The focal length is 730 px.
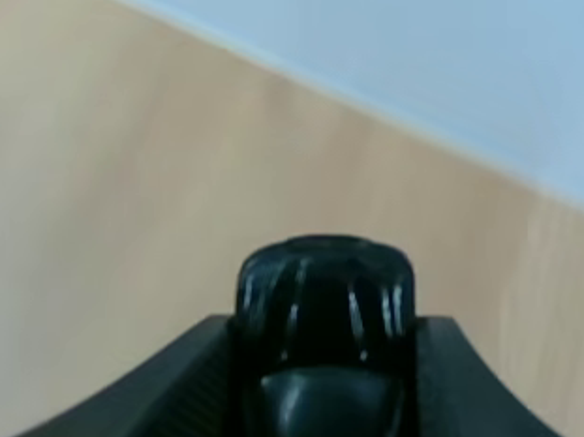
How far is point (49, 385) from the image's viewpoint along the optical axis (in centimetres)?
29.8

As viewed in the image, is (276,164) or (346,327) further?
(276,164)

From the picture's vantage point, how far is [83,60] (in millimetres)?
346

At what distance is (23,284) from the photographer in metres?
0.31

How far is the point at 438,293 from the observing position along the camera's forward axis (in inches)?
12.29

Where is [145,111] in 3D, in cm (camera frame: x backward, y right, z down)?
(-33.8, -6.5, -4.9)

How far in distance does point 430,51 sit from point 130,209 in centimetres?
14.3

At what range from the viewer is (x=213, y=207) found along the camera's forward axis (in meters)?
0.32

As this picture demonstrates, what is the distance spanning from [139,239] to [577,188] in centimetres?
19.2

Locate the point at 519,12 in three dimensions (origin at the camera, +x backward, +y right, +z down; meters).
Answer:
(-0.233, 0.076, -0.070)

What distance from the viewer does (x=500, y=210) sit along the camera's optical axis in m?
0.33

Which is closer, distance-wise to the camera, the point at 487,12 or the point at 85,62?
the point at 487,12

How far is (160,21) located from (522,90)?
0.588ft

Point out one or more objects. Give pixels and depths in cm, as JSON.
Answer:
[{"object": "small black car", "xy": [323, 372], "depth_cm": 10.5}]

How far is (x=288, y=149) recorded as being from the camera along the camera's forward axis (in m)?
0.33

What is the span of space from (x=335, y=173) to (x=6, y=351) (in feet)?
0.48

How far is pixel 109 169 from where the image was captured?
32.9 cm

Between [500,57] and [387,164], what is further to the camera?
[387,164]
